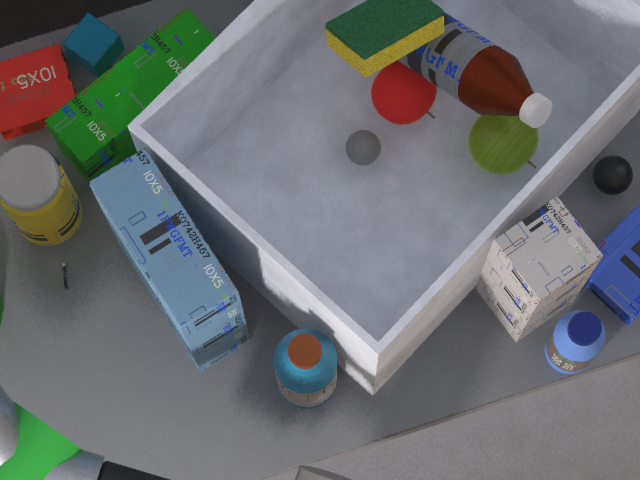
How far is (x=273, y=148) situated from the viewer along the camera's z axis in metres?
1.687

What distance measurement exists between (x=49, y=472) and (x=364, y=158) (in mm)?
454

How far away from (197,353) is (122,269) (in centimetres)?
15.7

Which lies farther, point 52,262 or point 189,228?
point 52,262

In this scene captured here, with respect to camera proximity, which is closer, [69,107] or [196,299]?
[196,299]

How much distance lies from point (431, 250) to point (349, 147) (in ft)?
0.430

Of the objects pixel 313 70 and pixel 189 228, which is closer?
pixel 189 228

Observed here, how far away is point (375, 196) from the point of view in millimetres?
1674

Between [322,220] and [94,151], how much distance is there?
0.240m

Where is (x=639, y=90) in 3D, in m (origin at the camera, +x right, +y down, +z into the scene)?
(0.299, -0.140, 1.558)

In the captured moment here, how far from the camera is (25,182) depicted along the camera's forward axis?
5.049 ft

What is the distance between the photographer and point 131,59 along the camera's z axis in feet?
5.293

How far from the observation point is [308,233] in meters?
1.664

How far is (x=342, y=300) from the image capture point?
1647 millimetres

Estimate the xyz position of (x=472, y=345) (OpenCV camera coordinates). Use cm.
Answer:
(15.0, 10.4, 163.8)

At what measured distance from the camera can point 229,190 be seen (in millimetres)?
1676

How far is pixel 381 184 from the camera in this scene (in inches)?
66.01
